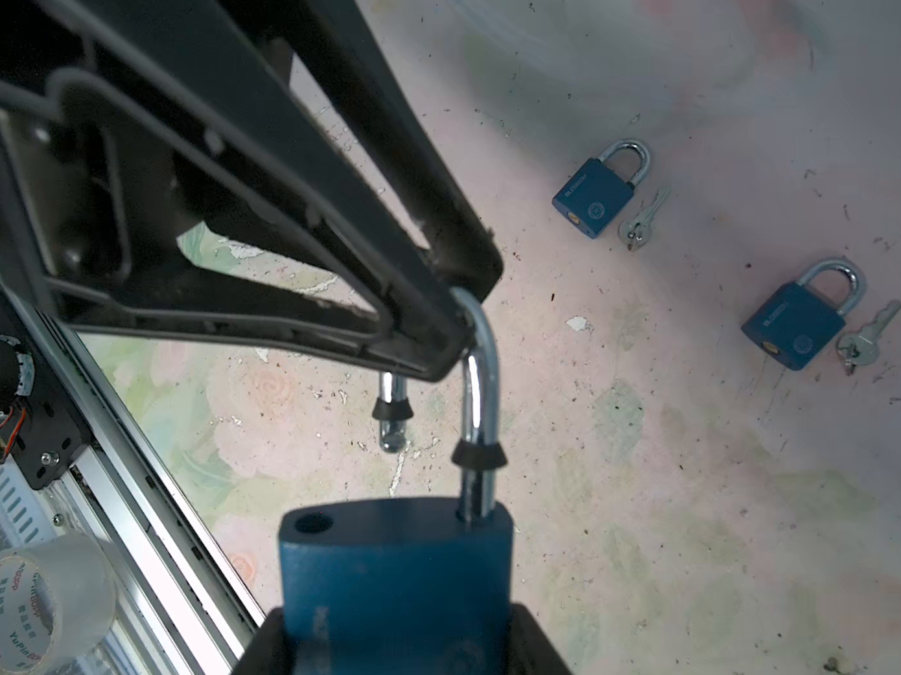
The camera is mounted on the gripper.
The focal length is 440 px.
1. To keep a tool well away from the blue padlock at (x=595, y=194), on which side of the tape roll at (x=24, y=648) should it wait, left or right in the image?
[A] left
[B] right
[A] left
2. Suppose the gripper picks items starting from the bottom of the frame and working up. Which of the key at (x=858, y=346) or the tape roll at (x=24, y=648) does it pick second?
[A] the key
[B] the tape roll
[A] the key
3. Numbering the items starting from the image's left edge, which gets number 1, the blue padlock at (x=595, y=194) or the tape roll at (x=24, y=648)?
[A] the blue padlock
[B] the tape roll
[B] the tape roll
4. Suppose the key at (x=858, y=346) gets nudged to the right in the picture; would it end up more centred?
[A] yes
[B] no
[B] no
5. If the photo were mistakenly rotated 180 degrees and then flipped top-to-bottom, which side of centre would the key at (x=858, y=346) be on, right or left?
[A] left
[B] right
[A] left
